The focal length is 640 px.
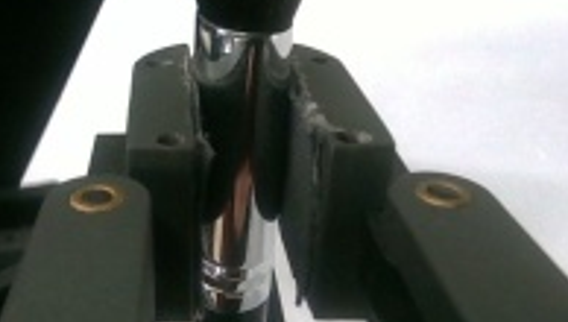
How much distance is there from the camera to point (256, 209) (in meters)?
0.09

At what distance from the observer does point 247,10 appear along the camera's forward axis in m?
0.08

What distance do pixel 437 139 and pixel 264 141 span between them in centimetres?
14.9

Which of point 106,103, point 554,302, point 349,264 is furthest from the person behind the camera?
point 106,103

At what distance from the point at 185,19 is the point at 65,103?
14.4cm

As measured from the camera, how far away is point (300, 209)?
8.7 cm

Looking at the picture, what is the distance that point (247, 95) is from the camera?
3.46 inches

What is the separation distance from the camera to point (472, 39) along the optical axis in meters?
0.24

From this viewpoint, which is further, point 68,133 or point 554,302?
point 68,133

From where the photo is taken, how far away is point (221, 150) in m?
0.09

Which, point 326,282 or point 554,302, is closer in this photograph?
point 554,302

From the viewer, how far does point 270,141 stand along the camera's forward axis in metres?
0.09

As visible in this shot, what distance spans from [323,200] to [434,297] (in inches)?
0.78

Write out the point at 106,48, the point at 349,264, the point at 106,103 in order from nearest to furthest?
the point at 349,264
the point at 106,103
the point at 106,48

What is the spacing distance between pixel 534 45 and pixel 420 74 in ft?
0.14

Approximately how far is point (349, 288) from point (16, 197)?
141 mm

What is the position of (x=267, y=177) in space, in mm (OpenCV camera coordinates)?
(-3, 2, 94)

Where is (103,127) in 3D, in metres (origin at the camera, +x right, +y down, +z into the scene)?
(-0.121, -0.023, 0.416)

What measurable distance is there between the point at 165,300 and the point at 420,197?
32 millimetres

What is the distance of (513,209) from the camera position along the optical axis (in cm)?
20.2

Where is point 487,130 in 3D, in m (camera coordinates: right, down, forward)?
(0.065, -0.010, 0.219)

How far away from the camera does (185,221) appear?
77 millimetres
